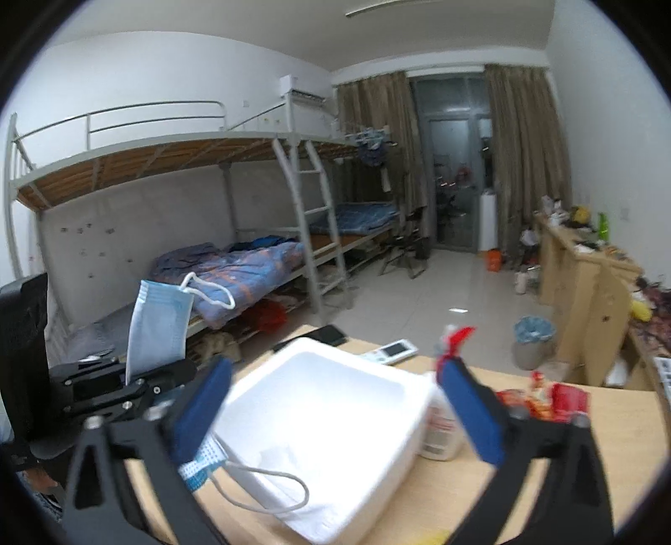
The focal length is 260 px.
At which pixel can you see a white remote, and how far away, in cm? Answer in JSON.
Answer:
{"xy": [390, 351], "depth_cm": 50.2}

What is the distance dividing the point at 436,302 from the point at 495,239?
1682mm

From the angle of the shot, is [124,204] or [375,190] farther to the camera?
[375,190]

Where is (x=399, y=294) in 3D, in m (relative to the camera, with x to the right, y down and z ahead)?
(0.604, 0.084, 2.431)

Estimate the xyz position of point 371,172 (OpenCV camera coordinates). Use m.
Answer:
(0.534, -1.706, 3.590)

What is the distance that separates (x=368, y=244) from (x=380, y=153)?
3.857 ft

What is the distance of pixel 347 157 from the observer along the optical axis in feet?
11.91

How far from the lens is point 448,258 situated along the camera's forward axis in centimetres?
324.7

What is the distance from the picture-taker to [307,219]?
10.924ft

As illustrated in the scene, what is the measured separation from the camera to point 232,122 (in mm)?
2190

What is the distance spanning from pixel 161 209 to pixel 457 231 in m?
3.66

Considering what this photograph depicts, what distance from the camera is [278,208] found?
2941mm

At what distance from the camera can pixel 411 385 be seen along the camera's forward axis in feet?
0.73

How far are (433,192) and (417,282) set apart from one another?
1.58m

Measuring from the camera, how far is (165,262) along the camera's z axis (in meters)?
1.76

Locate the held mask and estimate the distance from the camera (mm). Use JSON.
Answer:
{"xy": [159, 327], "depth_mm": 140}

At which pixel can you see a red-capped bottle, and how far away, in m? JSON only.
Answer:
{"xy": [444, 423], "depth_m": 0.241}

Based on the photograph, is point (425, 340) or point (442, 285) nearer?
point (425, 340)

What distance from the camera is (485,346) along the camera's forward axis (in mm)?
1541

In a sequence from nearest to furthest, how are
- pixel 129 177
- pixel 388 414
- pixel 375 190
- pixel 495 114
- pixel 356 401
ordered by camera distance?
pixel 388 414 → pixel 356 401 → pixel 129 177 → pixel 495 114 → pixel 375 190
